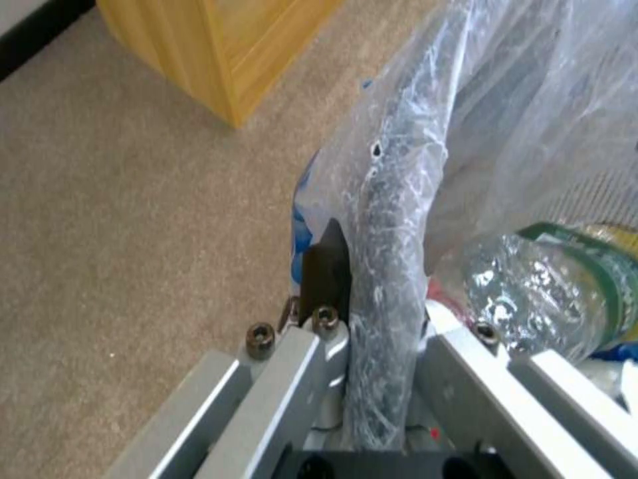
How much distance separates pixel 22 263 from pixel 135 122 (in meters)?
0.260

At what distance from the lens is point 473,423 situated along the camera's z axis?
0.075 m

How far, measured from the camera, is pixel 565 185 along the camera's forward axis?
18.3 centimetres

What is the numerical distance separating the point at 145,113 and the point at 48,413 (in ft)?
1.378

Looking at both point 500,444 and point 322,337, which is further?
point 322,337

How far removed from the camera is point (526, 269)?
0.492ft

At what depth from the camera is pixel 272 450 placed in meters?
0.066

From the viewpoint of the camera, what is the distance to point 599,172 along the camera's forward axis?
0.573 ft

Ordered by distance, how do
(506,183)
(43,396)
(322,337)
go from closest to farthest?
(322,337)
(506,183)
(43,396)

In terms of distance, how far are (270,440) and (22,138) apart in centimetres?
80.7

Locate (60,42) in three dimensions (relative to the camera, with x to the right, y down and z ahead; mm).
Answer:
(-580, -332, 720)

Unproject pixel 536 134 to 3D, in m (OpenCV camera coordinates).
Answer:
(0.112, -0.041, 0.164)

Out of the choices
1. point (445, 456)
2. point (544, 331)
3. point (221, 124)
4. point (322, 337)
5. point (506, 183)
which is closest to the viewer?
point (445, 456)

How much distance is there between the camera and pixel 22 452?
1.378 feet

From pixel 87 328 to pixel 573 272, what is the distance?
1.892ft

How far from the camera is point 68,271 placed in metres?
0.514

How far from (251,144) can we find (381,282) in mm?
543

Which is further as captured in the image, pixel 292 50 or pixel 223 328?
pixel 292 50

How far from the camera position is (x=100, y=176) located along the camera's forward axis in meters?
0.583

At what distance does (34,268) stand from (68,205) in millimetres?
94

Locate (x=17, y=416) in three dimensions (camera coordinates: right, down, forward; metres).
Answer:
(-0.409, 0.180, 0.436)

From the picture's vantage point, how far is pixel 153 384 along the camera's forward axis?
0.449 metres
